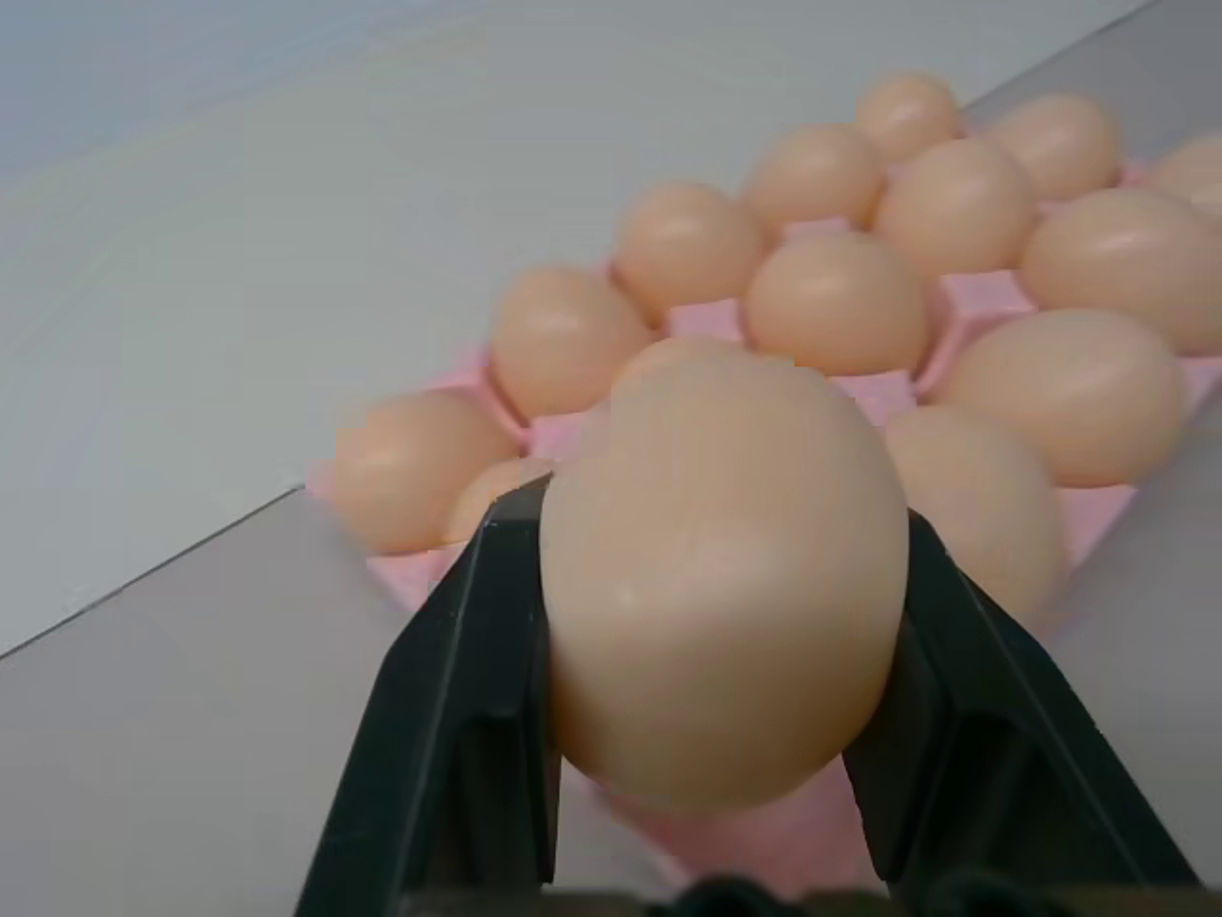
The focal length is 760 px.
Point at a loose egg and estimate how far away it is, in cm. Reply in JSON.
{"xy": [724, 579], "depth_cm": 6.3}
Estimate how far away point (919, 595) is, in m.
0.069
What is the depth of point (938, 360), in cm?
17.0
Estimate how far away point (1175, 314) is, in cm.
15.8
